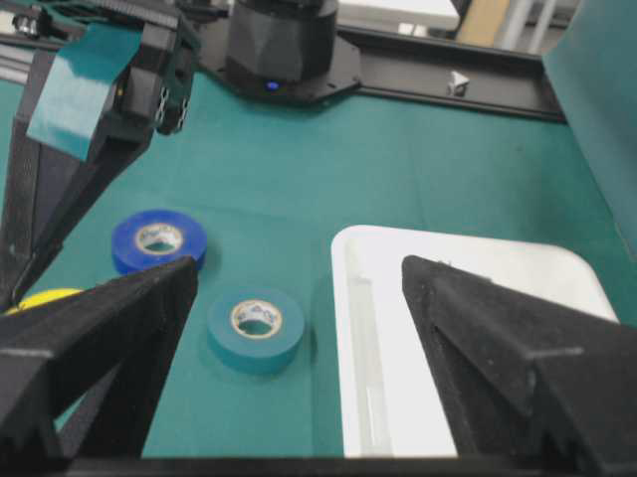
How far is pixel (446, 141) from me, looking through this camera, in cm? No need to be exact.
about 72 cm
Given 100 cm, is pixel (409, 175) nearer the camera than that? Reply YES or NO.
YES
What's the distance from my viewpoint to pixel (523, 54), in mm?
about 880 mm
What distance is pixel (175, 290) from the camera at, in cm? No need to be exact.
about 14 cm
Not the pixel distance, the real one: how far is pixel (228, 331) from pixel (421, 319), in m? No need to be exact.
about 0.32 m
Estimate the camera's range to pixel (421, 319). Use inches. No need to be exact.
about 6 in
